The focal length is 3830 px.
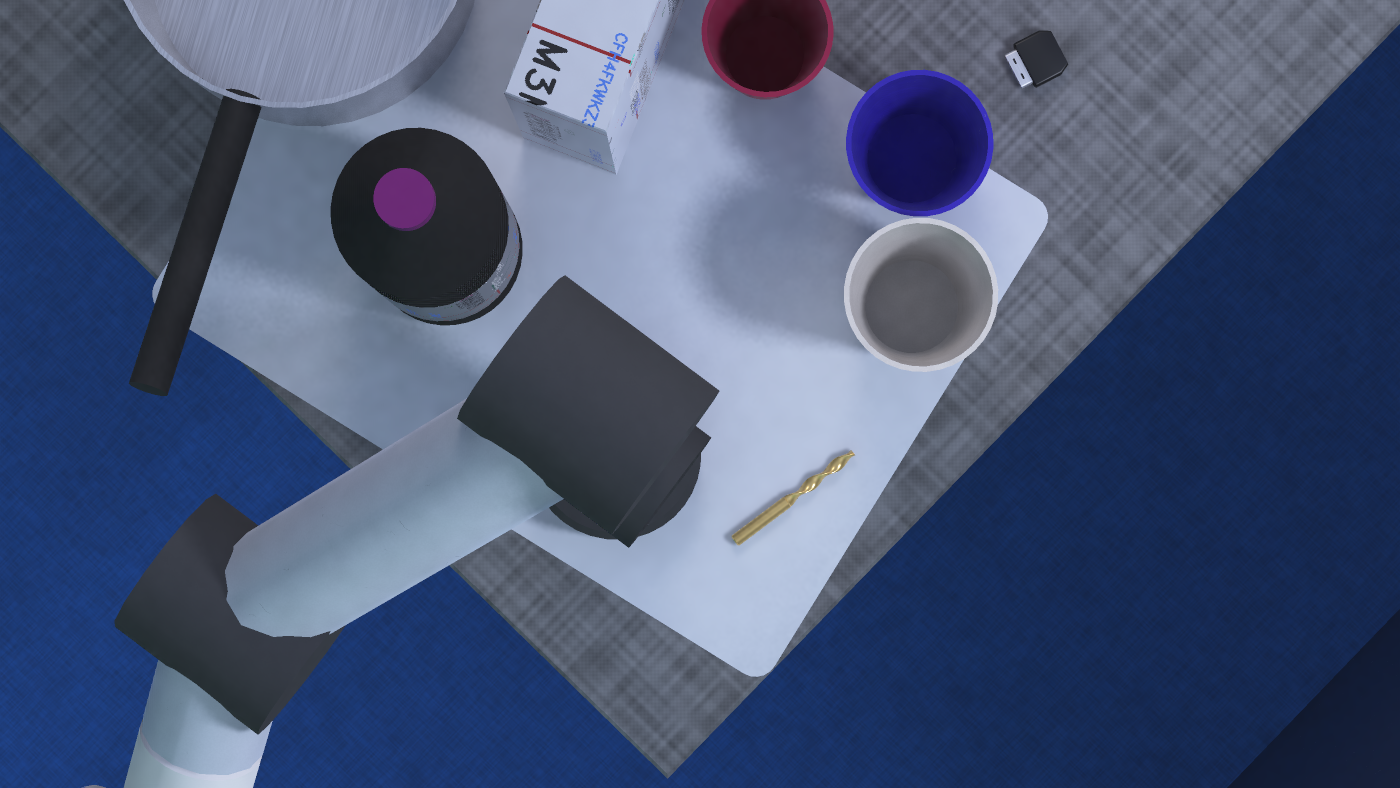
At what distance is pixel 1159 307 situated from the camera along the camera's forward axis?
2891mm

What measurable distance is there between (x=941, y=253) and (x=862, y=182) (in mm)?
74

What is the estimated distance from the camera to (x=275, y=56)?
2.207m

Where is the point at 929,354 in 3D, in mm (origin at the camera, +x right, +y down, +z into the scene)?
(130, -22, 2170)

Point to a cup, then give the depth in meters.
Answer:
[919,143], 2.204 meters

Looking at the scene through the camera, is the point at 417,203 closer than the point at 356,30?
Yes

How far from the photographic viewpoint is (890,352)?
2.160 metres

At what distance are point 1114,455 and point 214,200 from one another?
100.1 centimetres

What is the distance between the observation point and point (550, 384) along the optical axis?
1.550 m

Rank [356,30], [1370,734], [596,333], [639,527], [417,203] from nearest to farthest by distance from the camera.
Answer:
[596,333] → [417,203] → [639,527] → [356,30] → [1370,734]

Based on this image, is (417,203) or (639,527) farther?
(639,527)

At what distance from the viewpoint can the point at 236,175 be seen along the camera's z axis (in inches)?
82.37

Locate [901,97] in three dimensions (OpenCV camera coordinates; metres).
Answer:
(0.114, -0.168, 2.166)

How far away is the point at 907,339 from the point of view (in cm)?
219.9

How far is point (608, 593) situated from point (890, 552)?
2.340 ft

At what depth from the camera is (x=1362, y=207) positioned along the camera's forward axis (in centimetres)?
289.4

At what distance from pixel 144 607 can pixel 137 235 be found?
565 millimetres

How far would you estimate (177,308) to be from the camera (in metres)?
2.067
